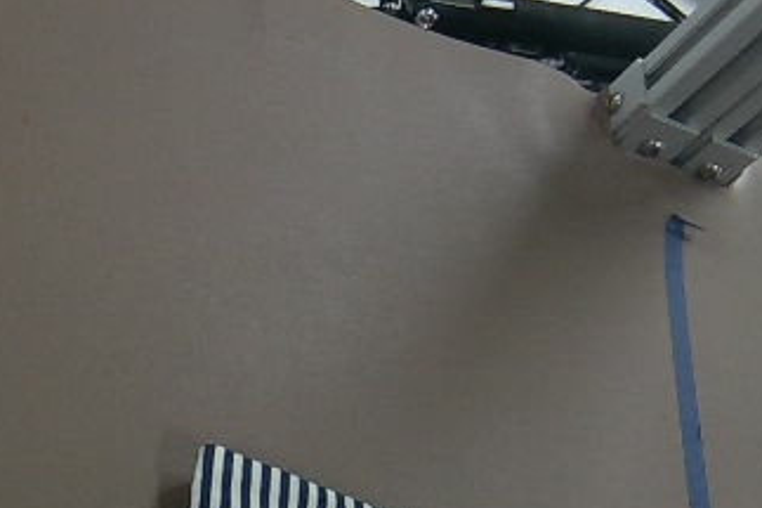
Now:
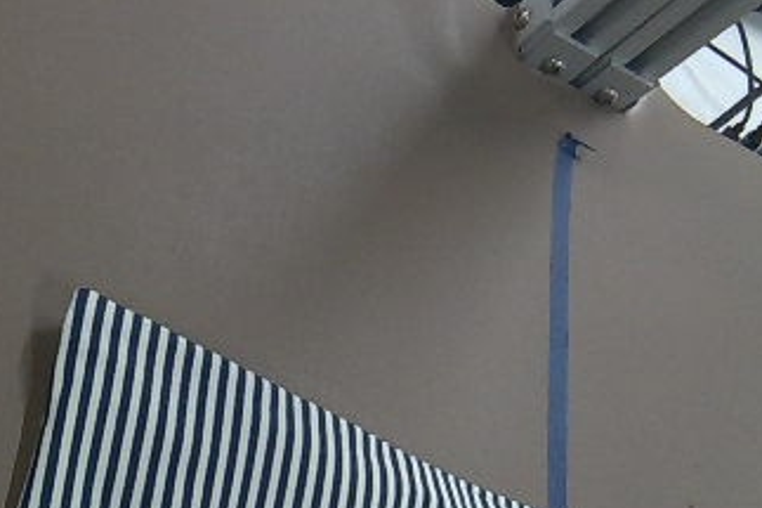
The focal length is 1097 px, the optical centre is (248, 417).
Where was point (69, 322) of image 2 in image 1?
[198, 481]
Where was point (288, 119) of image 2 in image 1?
[391, 237]
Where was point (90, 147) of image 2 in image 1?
[198, 293]
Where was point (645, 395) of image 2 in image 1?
out of view
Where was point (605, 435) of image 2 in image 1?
out of view
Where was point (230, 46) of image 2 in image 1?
[324, 170]
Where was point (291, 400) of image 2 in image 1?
out of view
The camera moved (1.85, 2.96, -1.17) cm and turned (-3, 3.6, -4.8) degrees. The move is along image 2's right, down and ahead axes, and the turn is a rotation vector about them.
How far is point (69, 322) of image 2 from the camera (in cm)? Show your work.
Same point in image 1: (198, 481)
Lens distortion: small
With the camera's turn undone = (198, 481) rotated by (3, -3.6, 4.8) degrees = (126, 416)
Shift in y = 416 - 322 = 94 px
Pixels from centre = 416 - 417 = -1 px
Depth = (focal length * move down - pixels from centre * move ahead) / shift = (1097 * 2.96 - (-1) * (-1.17)) / 94 = (3247.12 - 1.17) / 94 = 3245.95 / 94 = 34.5 cm
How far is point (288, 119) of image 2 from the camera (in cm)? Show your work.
Same point in image 1: (391, 237)
Lens distortion: small
With the camera's turn undone = (391, 237) rotated by (3, -3.6, 4.8) degrees = (339, 189)
Shift in y = 189 - 119 = 70 px
Pixels from centre = 189 - 417 = -228 px
Depth = (focal length * move down - pixels from centre * move ahead) / shift = (1097 * 2.96 - (-228) * (-1.17)) / 70 = (3247.12 - 266.76) / 70 = 2980.36 / 70 = 42.6 cm
